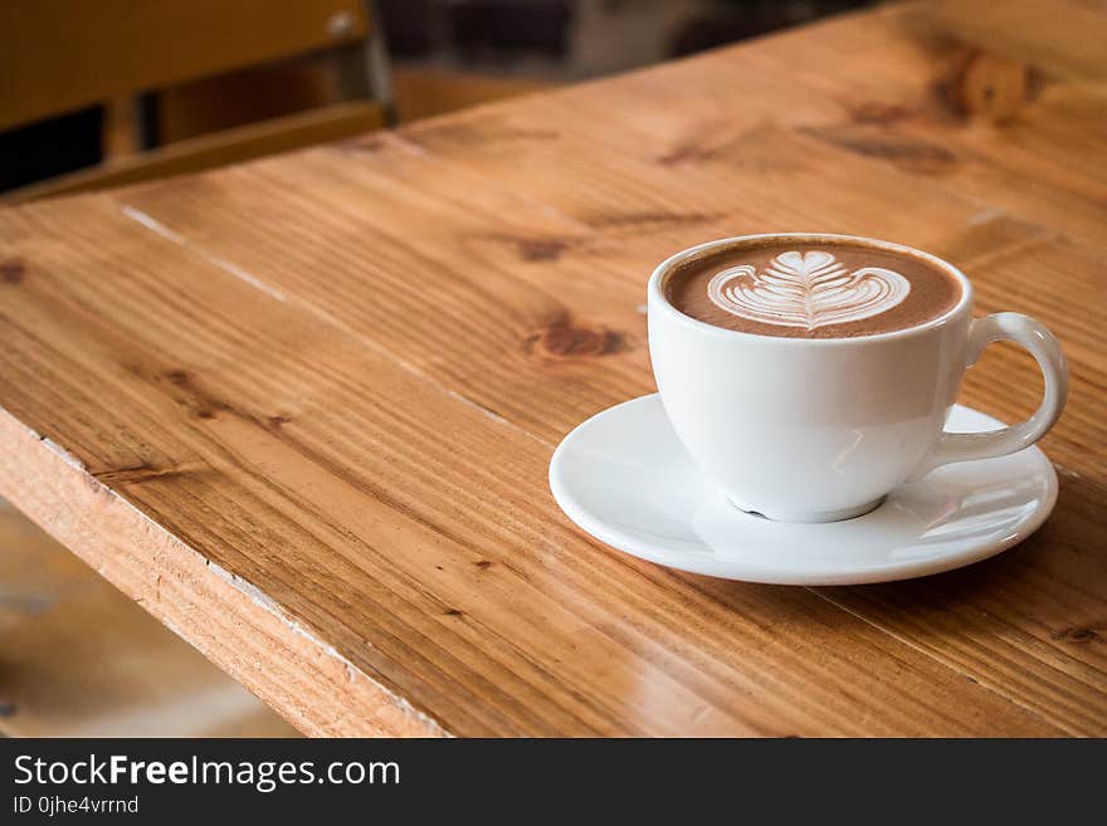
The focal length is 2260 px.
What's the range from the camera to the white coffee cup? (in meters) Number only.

0.660

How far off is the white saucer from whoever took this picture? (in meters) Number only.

0.677

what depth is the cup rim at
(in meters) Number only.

0.653

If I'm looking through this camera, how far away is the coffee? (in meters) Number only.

0.691

